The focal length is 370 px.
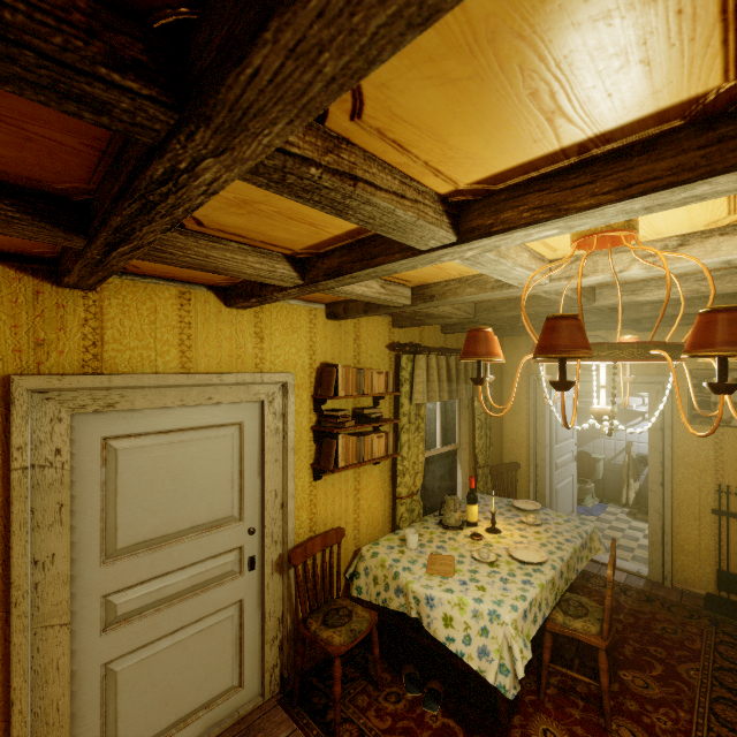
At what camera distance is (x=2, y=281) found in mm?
1694

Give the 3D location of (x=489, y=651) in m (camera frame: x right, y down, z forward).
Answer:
(0.73, 1.71, 2.23)

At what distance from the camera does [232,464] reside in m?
2.52

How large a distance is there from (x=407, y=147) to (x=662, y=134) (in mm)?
578

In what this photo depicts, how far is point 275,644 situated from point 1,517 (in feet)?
6.42

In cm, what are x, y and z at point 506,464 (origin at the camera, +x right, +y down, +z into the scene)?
(185, 129, 496)

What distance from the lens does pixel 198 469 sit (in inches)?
93.1

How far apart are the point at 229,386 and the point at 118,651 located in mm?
1584

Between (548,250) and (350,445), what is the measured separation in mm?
1942

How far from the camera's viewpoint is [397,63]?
2.11ft

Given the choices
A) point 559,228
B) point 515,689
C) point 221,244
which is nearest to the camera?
point 559,228

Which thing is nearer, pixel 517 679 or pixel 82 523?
pixel 82 523

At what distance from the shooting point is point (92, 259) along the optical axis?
4.53 feet

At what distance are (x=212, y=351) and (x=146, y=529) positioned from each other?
1.11 meters

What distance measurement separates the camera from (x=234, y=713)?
253cm

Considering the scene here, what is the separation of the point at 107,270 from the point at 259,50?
1.41 metres

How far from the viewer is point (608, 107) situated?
75cm

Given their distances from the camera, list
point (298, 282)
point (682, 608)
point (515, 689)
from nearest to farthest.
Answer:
1. point (298, 282)
2. point (515, 689)
3. point (682, 608)

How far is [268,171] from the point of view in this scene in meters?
0.78

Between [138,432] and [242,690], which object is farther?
[242,690]

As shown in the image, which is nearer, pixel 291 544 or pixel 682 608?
pixel 291 544

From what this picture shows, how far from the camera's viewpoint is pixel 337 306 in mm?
2926

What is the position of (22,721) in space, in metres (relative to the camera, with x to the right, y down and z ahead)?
(-1.60, 1.63, 1.70)
